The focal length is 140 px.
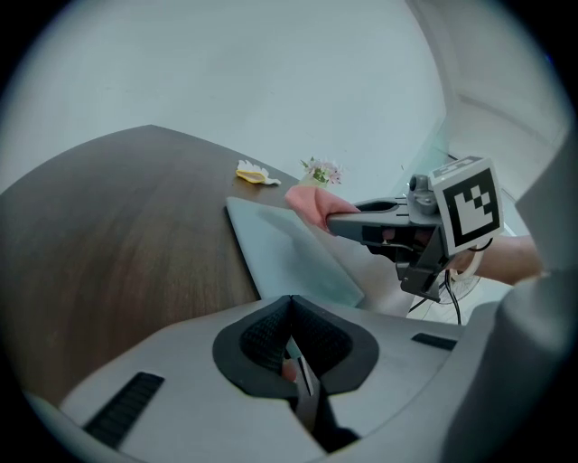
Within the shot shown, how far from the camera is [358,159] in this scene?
2.861 feet

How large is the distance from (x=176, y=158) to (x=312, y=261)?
0.372m

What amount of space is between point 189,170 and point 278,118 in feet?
1.775

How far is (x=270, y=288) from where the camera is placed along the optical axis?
12.9 cm

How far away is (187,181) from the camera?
20.5 cm

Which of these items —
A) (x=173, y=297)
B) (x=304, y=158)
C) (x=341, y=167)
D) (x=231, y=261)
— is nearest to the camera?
(x=173, y=297)

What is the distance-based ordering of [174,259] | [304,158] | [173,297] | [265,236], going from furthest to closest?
1. [304,158]
2. [265,236]
3. [174,259]
4. [173,297]

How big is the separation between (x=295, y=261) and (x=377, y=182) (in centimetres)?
133.7

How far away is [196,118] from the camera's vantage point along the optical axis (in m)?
0.414

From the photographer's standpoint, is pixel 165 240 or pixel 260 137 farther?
pixel 260 137

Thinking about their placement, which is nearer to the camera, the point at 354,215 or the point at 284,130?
the point at 354,215

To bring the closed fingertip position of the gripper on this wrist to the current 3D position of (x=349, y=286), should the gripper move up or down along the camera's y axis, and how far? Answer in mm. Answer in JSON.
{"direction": "down", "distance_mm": 29}

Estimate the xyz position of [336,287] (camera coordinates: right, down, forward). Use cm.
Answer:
(6.2, 7.6, 17.4)

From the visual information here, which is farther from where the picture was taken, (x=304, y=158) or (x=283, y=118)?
(x=304, y=158)

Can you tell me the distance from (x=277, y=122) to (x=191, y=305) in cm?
75.2

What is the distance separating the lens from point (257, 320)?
0.069 meters

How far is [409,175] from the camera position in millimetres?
1286

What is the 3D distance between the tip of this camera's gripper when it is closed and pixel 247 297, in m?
0.052

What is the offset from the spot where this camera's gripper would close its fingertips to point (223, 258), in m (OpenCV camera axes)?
(-0.082, -0.024, 0.030)

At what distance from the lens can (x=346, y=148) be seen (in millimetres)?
782

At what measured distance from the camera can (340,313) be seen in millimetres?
77

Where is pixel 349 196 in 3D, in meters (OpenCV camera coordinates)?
(0.496, -0.291, 1.080)

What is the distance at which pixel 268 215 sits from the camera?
0.773 feet

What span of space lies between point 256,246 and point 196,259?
6.9 cm

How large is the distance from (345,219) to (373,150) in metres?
1.088

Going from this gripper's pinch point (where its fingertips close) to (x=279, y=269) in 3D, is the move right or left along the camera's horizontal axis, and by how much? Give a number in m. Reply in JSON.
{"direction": "left", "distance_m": 0.021}

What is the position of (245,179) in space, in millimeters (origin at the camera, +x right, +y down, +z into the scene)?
(-123, -139, 345)
